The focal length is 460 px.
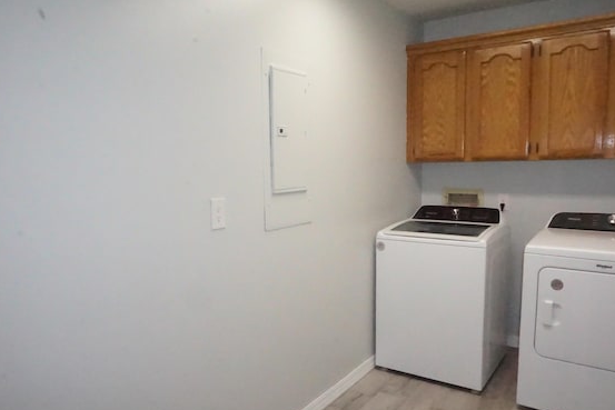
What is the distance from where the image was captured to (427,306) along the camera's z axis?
9.02 feet

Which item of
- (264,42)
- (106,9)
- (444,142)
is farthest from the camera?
(444,142)

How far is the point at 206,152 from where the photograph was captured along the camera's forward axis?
1.75 m

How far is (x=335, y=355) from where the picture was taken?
2623 millimetres

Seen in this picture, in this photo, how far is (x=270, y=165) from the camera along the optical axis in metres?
2.08

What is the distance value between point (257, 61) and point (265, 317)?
1139mm

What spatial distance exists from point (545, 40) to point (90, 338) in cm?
289

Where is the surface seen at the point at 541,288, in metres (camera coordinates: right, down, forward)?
(1.21, 0.43, 2.38)

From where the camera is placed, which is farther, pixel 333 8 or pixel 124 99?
pixel 333 8

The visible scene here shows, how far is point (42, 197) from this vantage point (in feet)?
4.11

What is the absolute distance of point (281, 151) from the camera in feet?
6.98

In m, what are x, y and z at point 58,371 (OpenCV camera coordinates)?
(-0.73, 0.49, 1.31)

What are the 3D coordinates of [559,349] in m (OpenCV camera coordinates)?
(1.29, 0.74, 2.35)

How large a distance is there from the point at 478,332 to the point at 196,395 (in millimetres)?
1663

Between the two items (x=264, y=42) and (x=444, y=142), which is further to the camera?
(x=444, y=142)

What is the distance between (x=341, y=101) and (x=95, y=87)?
4.87ft

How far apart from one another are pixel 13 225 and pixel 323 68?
1.67 metres

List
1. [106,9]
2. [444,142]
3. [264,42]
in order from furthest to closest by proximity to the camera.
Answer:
1. [444,142]
2. [264,42]
3. [106,9]

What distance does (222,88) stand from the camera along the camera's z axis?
1.81m

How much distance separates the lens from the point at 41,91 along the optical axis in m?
1.25

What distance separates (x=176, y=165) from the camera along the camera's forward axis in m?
1.64

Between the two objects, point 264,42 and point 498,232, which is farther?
point 498,232

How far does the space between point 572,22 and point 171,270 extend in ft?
8.60
